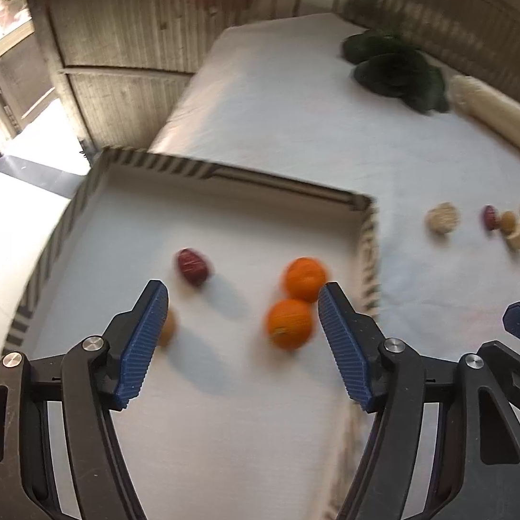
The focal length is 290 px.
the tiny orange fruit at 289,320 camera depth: 16.2 centimeters
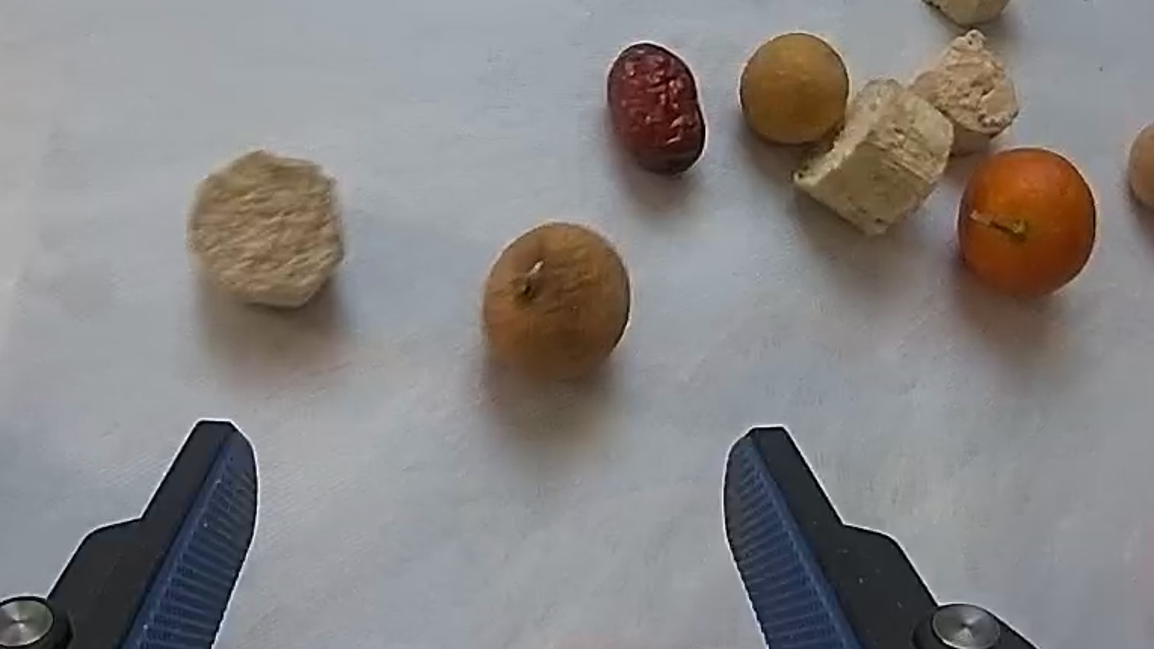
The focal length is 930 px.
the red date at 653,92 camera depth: 18.6 centimeters
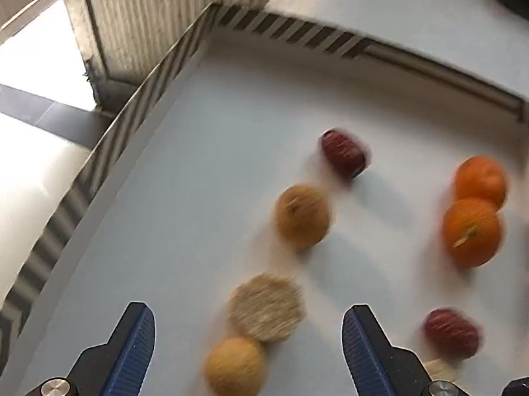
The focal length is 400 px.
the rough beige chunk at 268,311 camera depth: 14.8 centimeters
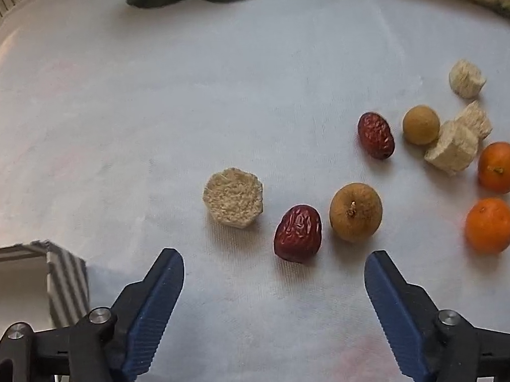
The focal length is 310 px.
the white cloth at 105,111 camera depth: 18.1 centimeters
